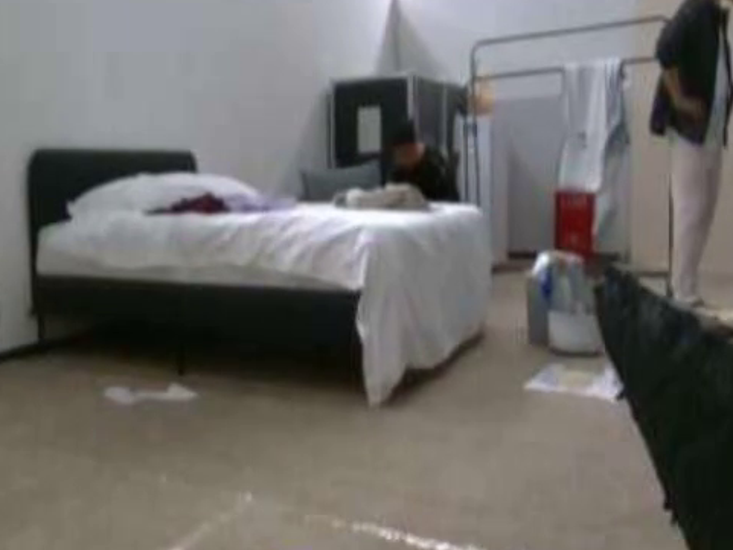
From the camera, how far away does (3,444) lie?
7.777 ft

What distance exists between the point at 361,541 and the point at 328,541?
80 mm

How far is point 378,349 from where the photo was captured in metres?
2.809

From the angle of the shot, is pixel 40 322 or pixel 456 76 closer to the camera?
pixel 40 322

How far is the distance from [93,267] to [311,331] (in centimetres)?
121.1

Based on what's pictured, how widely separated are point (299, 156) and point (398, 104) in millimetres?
893

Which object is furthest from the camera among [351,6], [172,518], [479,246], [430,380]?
[351,6]

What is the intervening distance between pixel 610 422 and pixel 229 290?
1.518m

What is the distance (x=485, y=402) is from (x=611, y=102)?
2569mm

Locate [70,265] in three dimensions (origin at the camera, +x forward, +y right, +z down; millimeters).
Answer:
(3541, -1478, -37)

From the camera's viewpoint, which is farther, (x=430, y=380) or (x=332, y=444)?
(x=430, y=380)

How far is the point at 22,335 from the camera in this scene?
11.699 ft

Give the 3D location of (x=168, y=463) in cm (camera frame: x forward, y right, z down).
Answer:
(224.3, -61.8, 44.3)

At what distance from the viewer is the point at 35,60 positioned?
145.89 inches

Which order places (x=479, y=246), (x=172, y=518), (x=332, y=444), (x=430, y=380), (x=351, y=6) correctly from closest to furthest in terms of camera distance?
(x=172, y=518) → (x=332, y=444) → (x=430, y=380) → (x=479, y=246) → (x=351, y=6)

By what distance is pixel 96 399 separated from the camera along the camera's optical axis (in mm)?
2884

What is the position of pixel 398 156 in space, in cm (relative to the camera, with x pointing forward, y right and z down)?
(529.8, 19.9, -61.6)

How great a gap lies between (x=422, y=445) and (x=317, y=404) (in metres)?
0.557

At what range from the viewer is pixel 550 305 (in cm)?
369.6

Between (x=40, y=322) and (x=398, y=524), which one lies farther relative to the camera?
(x=40, y=322)

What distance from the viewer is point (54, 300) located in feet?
11.859

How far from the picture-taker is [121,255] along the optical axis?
11.180ft

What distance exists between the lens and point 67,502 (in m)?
1.955
